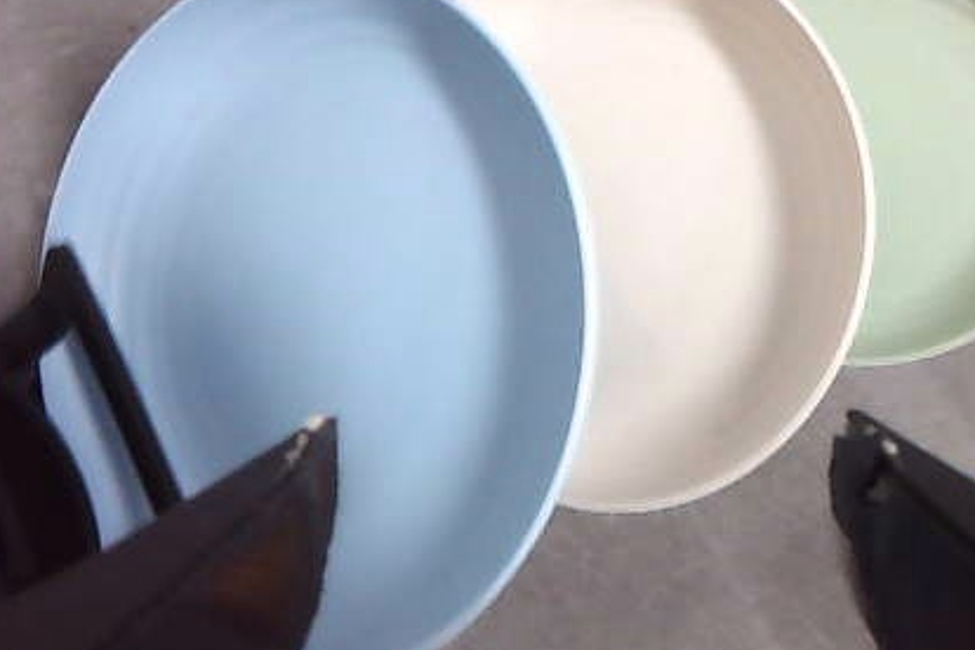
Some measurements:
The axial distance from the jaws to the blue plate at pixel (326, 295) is 0.190 meters.
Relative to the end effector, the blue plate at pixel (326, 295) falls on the left.
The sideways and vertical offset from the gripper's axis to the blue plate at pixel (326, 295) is 0.082 meters left and 0.062 meters down.
